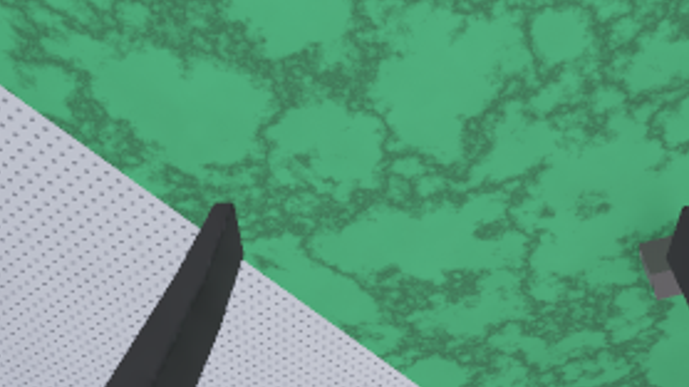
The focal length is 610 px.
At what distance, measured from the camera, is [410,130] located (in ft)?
1.389

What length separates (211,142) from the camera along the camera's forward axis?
17.42 inches

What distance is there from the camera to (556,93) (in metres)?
0.394

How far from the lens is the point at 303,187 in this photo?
1.526 ft

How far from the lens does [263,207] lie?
0.481 meters

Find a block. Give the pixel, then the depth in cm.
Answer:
(658, 266), 46.1 cm
